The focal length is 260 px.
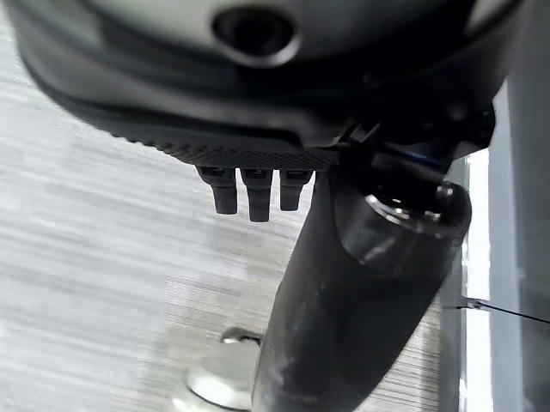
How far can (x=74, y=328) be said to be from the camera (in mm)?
527

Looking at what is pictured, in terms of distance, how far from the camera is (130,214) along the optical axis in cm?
60.6

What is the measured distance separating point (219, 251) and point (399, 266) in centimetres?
58.1

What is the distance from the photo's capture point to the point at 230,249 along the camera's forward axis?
2.009ft

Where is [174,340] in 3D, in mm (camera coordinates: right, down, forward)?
(-233, 260, 546)

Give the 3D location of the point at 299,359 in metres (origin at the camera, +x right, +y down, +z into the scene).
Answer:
(0.004, 0.042, 0.076)

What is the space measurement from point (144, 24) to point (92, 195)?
0.703 m

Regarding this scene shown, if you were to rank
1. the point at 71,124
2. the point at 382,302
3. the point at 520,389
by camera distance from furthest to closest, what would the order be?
1. the point at 71,124
2. the point at 520,389
3. the point at 382,302

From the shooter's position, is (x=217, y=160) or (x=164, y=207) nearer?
(x=217, y=160)

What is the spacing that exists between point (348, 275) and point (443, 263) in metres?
0.023

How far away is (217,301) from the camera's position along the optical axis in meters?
0.577

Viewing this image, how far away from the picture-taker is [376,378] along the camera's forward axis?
77 mm

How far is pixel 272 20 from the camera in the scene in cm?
4.4

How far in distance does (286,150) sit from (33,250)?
0.734m

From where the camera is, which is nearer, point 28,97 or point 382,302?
point 382,302

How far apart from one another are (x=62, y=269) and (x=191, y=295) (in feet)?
0.897

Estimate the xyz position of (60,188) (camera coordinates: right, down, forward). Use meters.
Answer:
(-0.520, -0.062, 0.602)

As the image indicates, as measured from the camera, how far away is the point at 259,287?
0.596 meters

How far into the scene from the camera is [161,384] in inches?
20.55

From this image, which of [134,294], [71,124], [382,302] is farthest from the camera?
[71,124]

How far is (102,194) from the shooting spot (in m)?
0.611

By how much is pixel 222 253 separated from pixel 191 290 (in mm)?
102

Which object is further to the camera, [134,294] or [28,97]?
[28,97]
